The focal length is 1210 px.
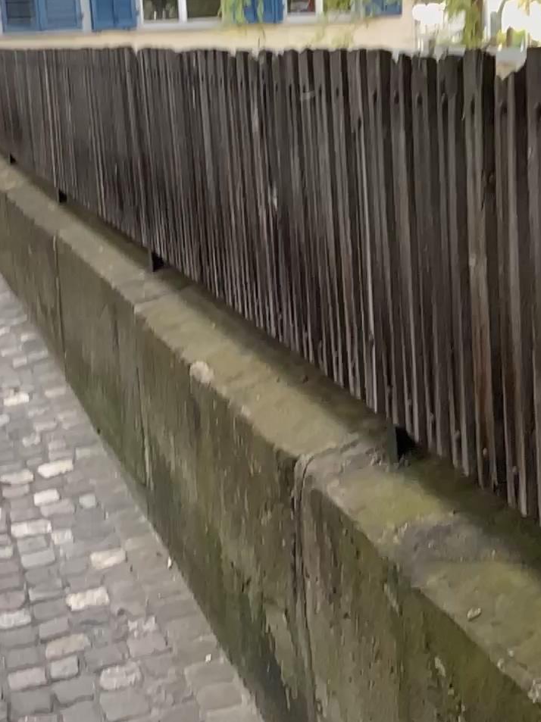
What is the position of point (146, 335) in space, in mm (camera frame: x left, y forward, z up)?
(338, 3295, 67)

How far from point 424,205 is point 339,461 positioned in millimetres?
527

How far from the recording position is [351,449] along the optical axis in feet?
6.89

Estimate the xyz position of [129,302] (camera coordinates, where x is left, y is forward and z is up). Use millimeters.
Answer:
(416, 3573, 173)

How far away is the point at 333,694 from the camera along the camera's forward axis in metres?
2.08

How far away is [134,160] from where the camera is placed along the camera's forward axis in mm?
3554

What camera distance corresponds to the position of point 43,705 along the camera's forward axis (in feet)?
8.74

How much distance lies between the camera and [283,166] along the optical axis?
2.30m

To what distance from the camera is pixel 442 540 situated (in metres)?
1.72

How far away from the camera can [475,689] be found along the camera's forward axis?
4.94 ft

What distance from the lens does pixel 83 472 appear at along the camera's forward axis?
3952mm

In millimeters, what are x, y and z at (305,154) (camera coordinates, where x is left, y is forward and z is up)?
(-62, 2176, 369)

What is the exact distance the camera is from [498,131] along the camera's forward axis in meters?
1.49
